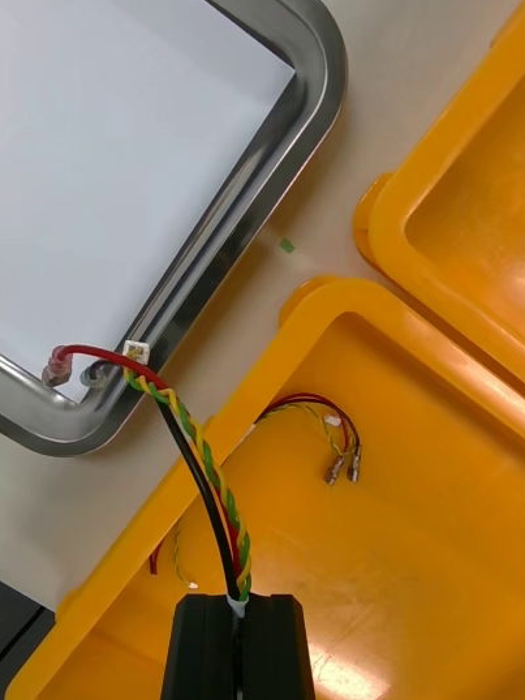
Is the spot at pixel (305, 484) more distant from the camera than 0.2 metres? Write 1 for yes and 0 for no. 1
